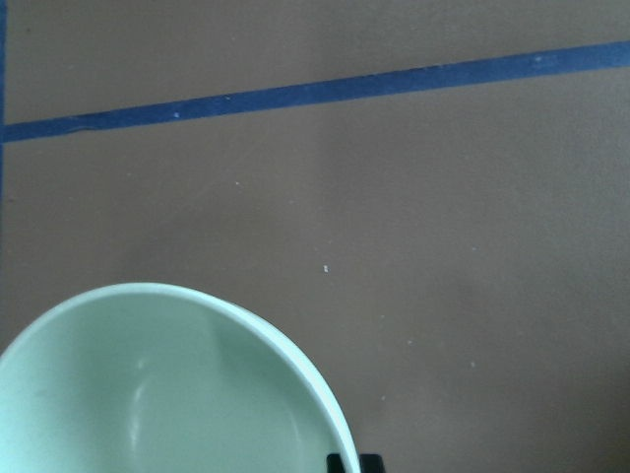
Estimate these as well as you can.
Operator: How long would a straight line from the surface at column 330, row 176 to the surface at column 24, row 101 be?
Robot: 17.9 centimeters
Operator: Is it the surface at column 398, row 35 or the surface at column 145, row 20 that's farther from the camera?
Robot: The surface at column 145, row 20
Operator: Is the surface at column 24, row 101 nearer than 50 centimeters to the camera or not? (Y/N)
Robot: Y
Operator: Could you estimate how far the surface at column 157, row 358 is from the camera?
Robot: 19.5 centimeters
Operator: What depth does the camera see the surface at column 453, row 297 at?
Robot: 18.6 centimeters
